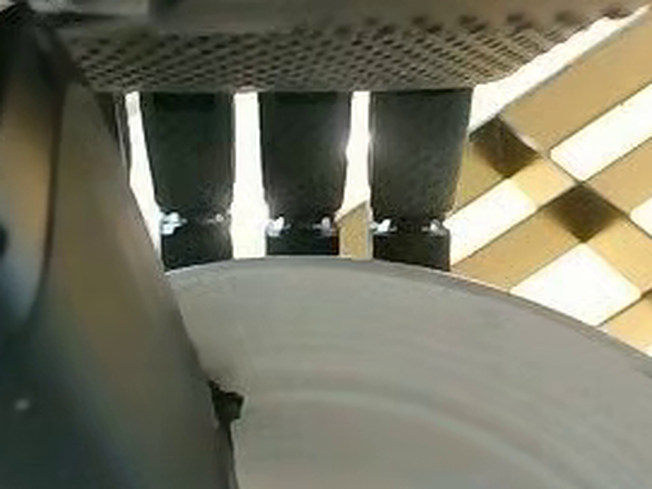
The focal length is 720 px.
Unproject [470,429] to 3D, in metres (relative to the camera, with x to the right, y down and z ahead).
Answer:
(0.021, 0.028, 0.110)

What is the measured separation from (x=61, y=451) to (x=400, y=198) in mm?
88

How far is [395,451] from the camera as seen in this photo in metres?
0.114

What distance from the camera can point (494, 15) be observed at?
68 millimetres

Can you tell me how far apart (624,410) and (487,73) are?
1.95 inches

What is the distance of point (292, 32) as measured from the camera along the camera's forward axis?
0.067m

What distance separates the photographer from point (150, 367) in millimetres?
64

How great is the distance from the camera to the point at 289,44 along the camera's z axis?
0.070 metres

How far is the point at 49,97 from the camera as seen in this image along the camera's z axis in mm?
52

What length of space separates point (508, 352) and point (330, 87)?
0.044 meters

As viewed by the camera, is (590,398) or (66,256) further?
(590,398)

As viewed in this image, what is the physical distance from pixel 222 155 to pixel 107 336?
7.7cm

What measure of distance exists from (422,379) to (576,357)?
21mm

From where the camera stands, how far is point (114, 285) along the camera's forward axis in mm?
58

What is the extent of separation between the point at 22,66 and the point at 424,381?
2.99 inches

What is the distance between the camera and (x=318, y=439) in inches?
4.50

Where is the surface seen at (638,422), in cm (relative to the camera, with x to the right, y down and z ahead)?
(4.1, 2.4, 10.1)

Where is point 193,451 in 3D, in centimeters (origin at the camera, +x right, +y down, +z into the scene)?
(-1.4, 2.1, 7.2)

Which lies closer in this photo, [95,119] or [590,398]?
[95,119]

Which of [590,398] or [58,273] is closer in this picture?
[58,273]

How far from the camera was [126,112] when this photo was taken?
0.362 feet
